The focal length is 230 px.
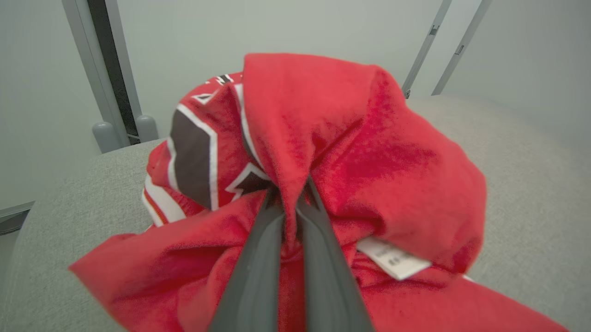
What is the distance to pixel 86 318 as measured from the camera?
0.129m

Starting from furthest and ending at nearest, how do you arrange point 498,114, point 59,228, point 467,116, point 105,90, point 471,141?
point 498,114 → point 467,116 → point 105,90 → point 471,141 → point 59,228

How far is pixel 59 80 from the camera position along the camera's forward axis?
378 mm

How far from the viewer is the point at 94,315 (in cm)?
13.1

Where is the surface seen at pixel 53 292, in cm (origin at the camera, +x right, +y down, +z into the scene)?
(-16.1, 8.6, 14.0)

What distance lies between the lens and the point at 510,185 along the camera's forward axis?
288mm

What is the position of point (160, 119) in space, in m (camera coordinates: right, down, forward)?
(-0.315, -0.106, 0.528)

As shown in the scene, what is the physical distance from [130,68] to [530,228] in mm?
666

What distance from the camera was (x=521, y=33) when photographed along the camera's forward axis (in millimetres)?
681

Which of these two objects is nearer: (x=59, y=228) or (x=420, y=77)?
(x=59, y=228)

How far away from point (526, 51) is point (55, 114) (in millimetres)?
1263

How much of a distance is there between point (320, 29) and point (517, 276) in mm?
649

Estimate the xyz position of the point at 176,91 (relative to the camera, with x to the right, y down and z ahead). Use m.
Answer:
(-0.267, -0.166, 0.509)

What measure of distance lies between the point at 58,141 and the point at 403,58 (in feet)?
3.640

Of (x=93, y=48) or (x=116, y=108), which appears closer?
(x=93, y=48)

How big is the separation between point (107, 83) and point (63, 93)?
7.4 cm

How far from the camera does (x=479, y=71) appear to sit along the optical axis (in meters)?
0.822

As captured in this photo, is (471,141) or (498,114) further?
(498,114)

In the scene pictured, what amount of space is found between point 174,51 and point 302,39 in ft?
1.063

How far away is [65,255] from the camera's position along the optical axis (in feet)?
0.519

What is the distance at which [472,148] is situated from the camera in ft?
1.158

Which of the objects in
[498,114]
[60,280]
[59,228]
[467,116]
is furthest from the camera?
[498,114]

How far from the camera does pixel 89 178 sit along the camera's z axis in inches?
8.78
